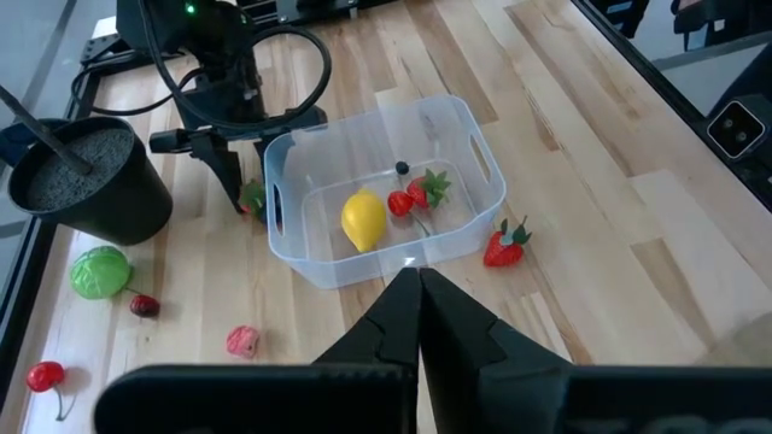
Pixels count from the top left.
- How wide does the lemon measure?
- 4.4 centimeters
